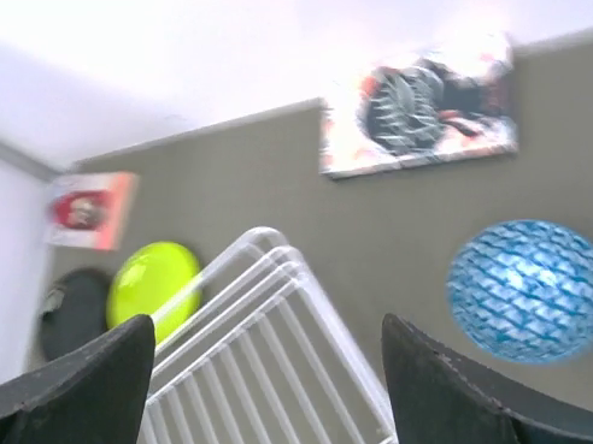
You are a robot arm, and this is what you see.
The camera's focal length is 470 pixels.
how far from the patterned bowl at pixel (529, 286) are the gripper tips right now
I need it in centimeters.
My estimate: 27.5 cm.
